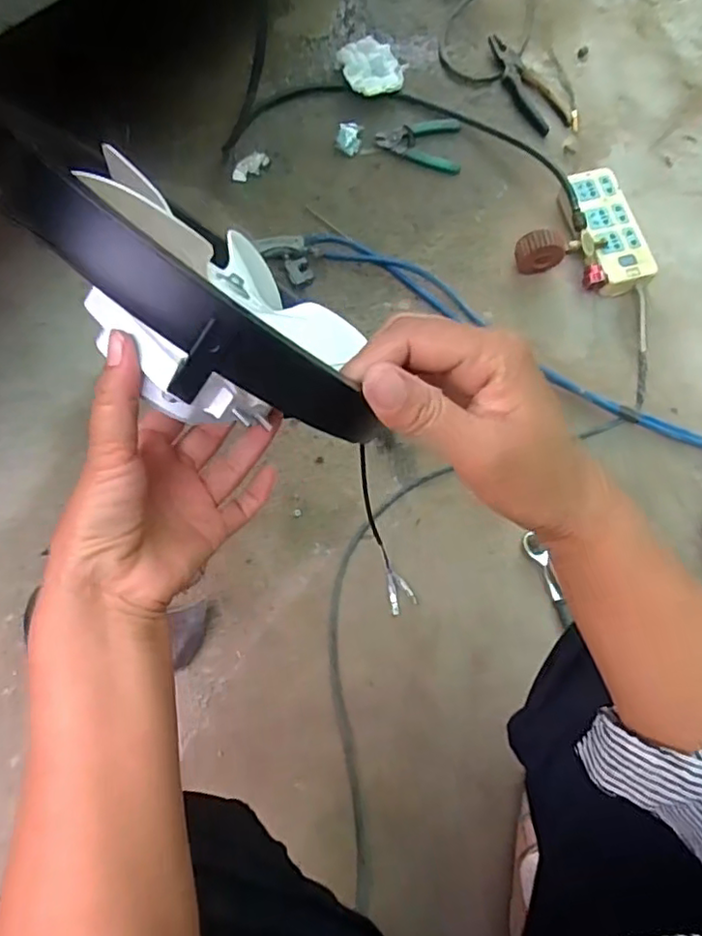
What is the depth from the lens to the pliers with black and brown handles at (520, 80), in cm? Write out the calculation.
Edge pixels: (488, 37), (570, 126)
True size across the line of sight ≈ 18.8 cm
Size in the image = √((570 - 488)² + (126 - 37)²) = 121 px
Focal length ≈ 620 px
Distance from the camera = focal length × true size / size in the image = 620 × 18.8 / 121 = 96.3 cm
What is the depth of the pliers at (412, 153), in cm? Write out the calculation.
Edge pixels: (374, 137), (459, 171)
True size across the line of sight ≈ 13.7 cm
Size in the image = √((459 - 374)² + (171 - 137)²) = 92 px
Distance from the camera = focal length × true size / size in the image = 620 × 13.7 / 92 = 92.3 cm
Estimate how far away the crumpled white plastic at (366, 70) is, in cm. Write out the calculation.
Edge pixels: (360, 38), (382, 95)
True size across the line of sight ≈ 9.2 cm
Size in the image = √((382 - 360)² + (95 - 38)²) = 61 px
Distance from the camera = focal length × true size / size in the image = 620 × 9.2 / 61 = 93.5 cm
